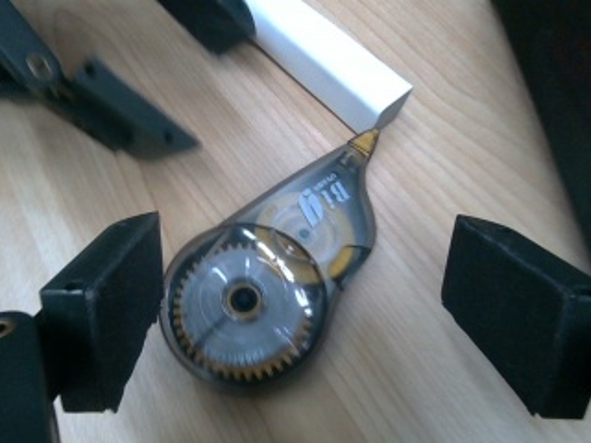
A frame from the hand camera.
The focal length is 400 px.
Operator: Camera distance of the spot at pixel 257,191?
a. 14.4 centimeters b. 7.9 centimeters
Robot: a
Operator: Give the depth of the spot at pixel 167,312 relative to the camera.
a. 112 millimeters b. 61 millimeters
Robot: a
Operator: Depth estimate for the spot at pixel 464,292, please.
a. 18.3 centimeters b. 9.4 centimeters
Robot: b
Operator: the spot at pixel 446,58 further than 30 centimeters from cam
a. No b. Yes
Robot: a
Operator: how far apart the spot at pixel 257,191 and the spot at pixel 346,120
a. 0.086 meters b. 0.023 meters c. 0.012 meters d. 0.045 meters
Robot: d
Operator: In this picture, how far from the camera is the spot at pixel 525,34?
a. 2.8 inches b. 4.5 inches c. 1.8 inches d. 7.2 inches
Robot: d
